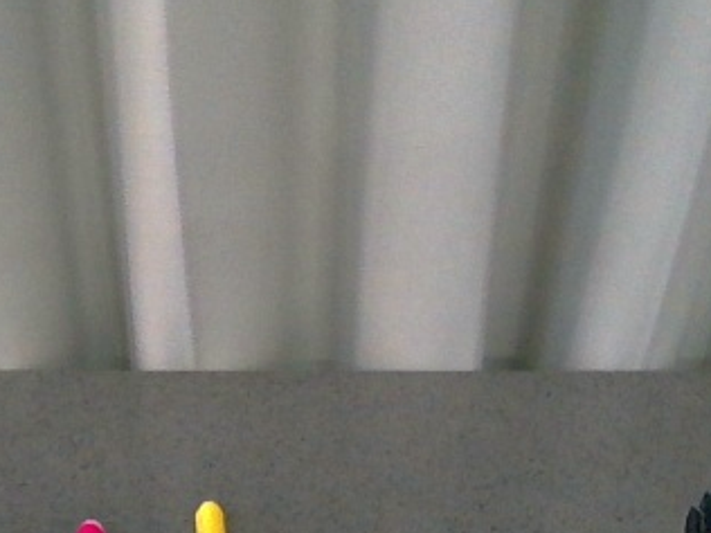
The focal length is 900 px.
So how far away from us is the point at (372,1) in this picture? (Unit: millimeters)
Around 556 mm
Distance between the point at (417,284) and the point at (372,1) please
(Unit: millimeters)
Around 195 mm
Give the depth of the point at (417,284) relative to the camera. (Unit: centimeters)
Around 64.0 cm
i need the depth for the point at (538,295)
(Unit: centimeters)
Around 69.7 cm
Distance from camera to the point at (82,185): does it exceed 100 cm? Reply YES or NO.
NO
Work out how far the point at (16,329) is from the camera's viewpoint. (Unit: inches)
Around 24.9 in
